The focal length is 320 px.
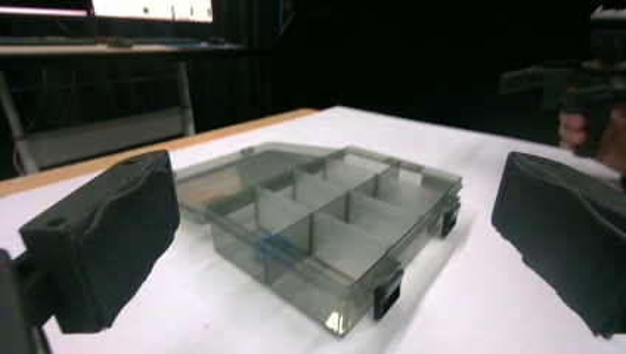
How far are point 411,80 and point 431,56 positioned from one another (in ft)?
0.342

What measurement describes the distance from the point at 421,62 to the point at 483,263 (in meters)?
0.976

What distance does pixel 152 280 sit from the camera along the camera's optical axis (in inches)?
8.79

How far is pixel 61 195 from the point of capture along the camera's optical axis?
32.8 cm

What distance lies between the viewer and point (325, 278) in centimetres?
17.6

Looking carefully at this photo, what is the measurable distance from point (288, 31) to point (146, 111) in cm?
113.4

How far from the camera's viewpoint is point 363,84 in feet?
4.280

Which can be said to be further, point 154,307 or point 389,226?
point 389,226

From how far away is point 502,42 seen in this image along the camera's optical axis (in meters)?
0.881

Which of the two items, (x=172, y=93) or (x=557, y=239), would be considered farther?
(x=172, y=93)

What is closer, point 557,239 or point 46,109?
point 557,239

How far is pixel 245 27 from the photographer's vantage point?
2.705 meters

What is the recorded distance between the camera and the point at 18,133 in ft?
4.237

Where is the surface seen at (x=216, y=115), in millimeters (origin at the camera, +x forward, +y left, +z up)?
(2718, 823, 522)

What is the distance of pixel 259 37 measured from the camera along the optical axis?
283.9 centimetres

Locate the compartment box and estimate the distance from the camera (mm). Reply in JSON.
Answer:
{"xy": [325, 221], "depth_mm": 230}

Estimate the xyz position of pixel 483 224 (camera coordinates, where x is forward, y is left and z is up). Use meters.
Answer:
(0.308, -0.164, -0.046)

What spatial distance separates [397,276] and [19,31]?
195.6 cm
